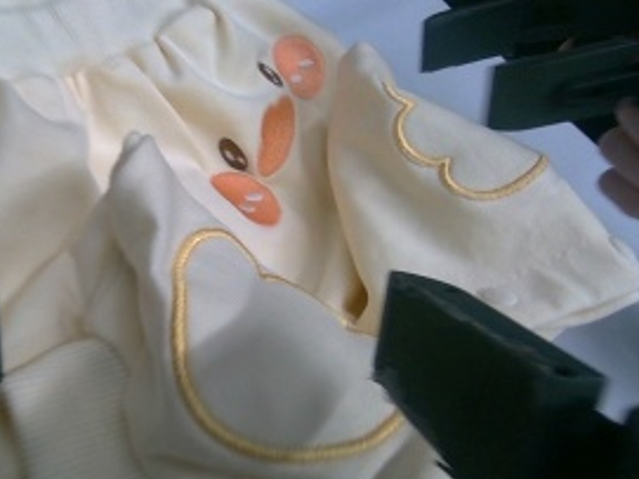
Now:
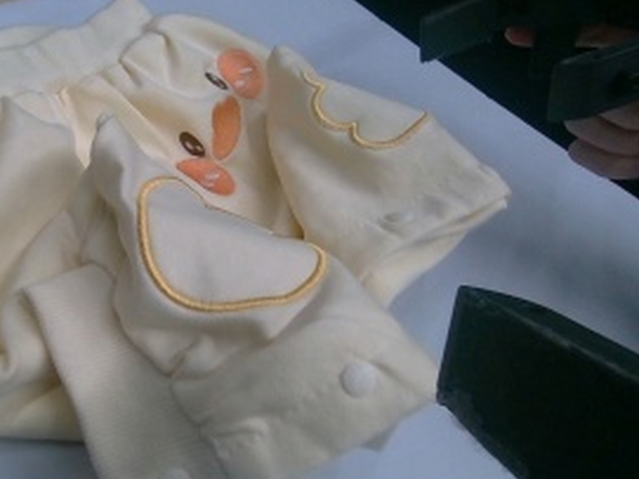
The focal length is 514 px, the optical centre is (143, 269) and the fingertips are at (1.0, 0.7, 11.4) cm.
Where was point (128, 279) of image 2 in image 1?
[148, 382]
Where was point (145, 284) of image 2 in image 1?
[173, 405]
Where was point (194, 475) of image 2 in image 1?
out of view
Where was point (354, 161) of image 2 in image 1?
[442, 210]
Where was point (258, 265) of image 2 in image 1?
[329, 387]
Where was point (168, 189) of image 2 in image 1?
[212, 251]
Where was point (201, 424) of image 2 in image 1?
out of view
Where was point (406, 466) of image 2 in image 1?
out of view
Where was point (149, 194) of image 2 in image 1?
[188, 263]
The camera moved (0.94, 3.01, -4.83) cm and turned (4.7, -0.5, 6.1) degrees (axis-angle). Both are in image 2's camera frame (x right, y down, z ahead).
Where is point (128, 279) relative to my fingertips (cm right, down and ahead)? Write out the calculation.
In image 1: (148, 382)
Lens distortion: small
With the camera's turn undone = (148, 382) rotated by (-4.7, 0.5, -6.1) degrees = (167, 426)
Disparity in y = 426 - 279 = 147 px
Pixels from centre = 426 - 269 = 157 px
Depth = (focal length * move down - pixels from centre * move ahead) / disparity = (514 * 3.01 - 157 * (-4.83)) / 147 = (1547.14 - (-758.31)) / 147 = 2305.45 / 147 = 15.7 cm
Right of the camera = (x - centre x) * depth / focal length = (128 - 143) * 15.7 / 514 = -0.5 cm
Down from the camera = (y - centre y) * depth / focal length = (279 - 269) * 15.7 / 514 = 0.3 cm
Offset = (right, down, depth) - fingertips = (-0.5, 0.3, 15.7) - (1.0, 0.7, 11.4) = (-1.5, -0.4, 4.3) cm
Between the fingers? no
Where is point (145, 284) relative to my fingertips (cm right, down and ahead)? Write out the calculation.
In image 1: (173, 405)
Lens distortion: small
With the camera's turn undone = (173, 405) rotated by (-4.7, 0.5, -6.1) degrees = (195, 447)
Disparity in y = 447 - 284 = 163 px
Pixels from centre = 447 - 269 = 178 px
Depth = (focal length * move down - pixels from centre * move ahead) / disparity = (514 * 3.01 - 178 * (-4.83)) / 163 = (1547.14 - (-859.74)) / 163 = 2406.88 / 163 = 14.8 cm
Right of the camera = (x - centre x) * depth / focal length = (145 - 143) * 14.8 / 514 = 0.1 cm
Down from the camera = (y - centre y) * depth / focal length = (284 - 269) * 14.8 / 514 = 0.4 cm
Offset = (right, down, depth) - fingertips = (0.1, 0.4, 14.8) - (1.0, 0.7, 11.4) = (-0.9, -0.3, 3.4) cm
Between the fingers? no
